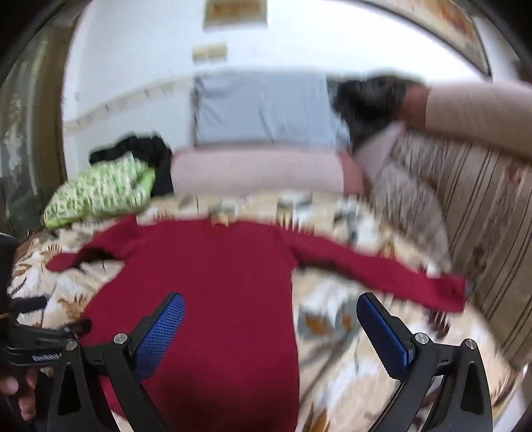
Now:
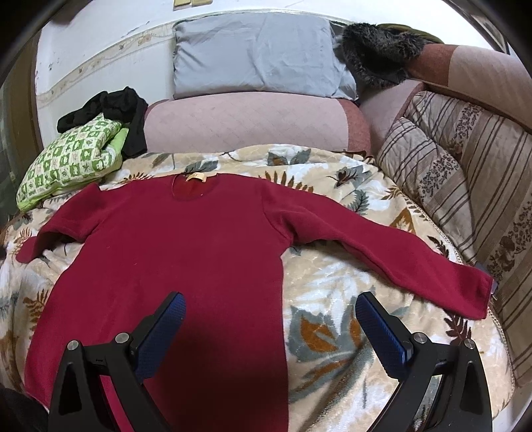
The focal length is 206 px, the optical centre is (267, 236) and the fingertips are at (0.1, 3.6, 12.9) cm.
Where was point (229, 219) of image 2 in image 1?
[250, 250]
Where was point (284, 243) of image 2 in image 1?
[292, 266]
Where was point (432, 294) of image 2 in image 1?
[411, 295]
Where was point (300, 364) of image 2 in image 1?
[305, 344]
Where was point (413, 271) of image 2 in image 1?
[393, 280]
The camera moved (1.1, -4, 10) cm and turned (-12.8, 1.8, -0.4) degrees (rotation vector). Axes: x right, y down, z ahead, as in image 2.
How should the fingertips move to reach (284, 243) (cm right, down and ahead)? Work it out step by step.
Match in image 1: (292, 266)
Lens distortion: small
With the camera's turn undone = (292, 266) rotated by (12.8, -1.8, 0.4) degrees = (285, 220)
Disparity in y = 220 - 243 = -23 px
Pixels from centre = 220 - 236 = -16 px
Depth = (focal length * move down - pixels from centre * move ahead) / disparity = (206 * (-4) - (-16) * 10) / (-23) = (-824 - (-160)) / (-23) = -664 / (-23) = 28.9 cm
Right of the camera = (x - centre x) * depth / focal length = (284 - 267) * 28.9 / 206 = 2.4 cm
Down from the camera = (y - centre y) * depth / focal length = (243 - 236) * 28.9 / 206 = 1.0 cm
From the fingertips = (right, down, depth) - fingertips = (2.4, 1.0, 28.9) - (0.1, 3.6, 12.9) = (2.3, -2.6, 16.0) cm
If I closed now, would that point be between the fingertips? no
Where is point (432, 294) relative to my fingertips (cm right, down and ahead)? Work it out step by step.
Match in image 1: (411, 295)
Lens distortion: noticeable, but triangulation still works here
With the camera's turn undone = (411, 295) rotated by (12.8, -1.8, 0.4) degrees = (396, 248)
Disparity in y = 248 - 294 = -46 px
Pixels from centre = 248 - 236 = 12 px
Depth = (focal length * move down - pixels from centre * move ahead) / disparity = (206 * (-4) - 12 * 10) / (-46) = (-824 - 120) / (-46) = -944 / (-46) = 20.5 cm
Right of the camera ~ 22.4 cm
Down from the camera ~ 7.9 cm
From the fingertips = (right, down, depth) - fingertips = (22.4, 7.9, 20.5) - (0.1, 3.6, 12.9) = (22.3, 4.3, 7.6) cm
If I closed now, would that point be between the fingertips? no
